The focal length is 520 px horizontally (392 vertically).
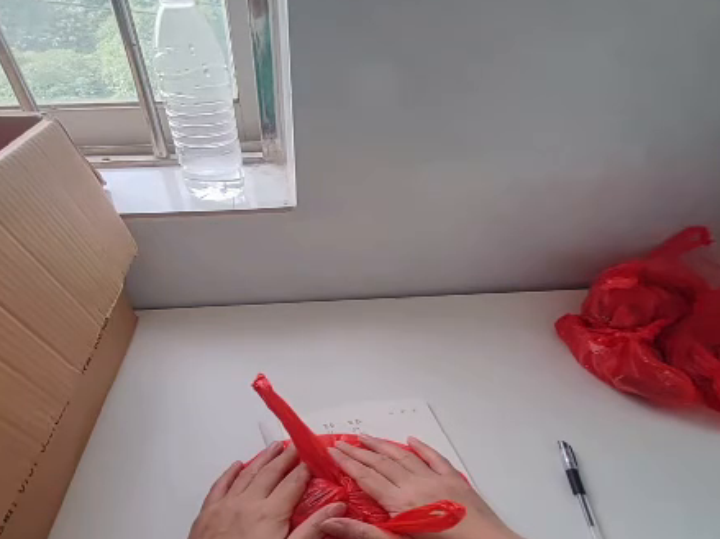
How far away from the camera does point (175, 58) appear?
0.48 metres

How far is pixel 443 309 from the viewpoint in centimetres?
68.3

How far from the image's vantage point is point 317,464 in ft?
1.20

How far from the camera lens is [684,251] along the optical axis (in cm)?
68.2

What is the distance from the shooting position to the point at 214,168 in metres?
0.56

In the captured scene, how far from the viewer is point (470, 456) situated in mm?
432

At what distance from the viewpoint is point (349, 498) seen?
13.58 inches

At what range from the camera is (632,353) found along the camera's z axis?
20.24 inches

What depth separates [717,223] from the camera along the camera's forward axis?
68.7 centimetres
